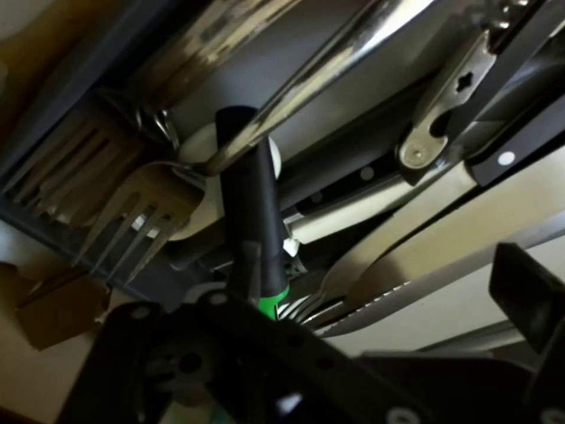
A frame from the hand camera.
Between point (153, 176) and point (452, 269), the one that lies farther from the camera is point (452, 269).
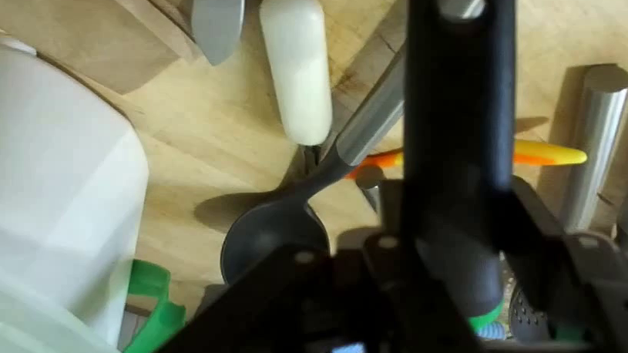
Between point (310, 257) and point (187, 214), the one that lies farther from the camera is point (187, 214).
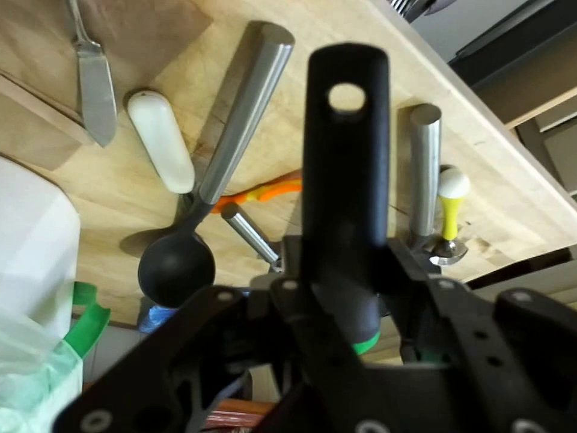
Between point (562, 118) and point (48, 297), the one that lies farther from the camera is point (562, 118).
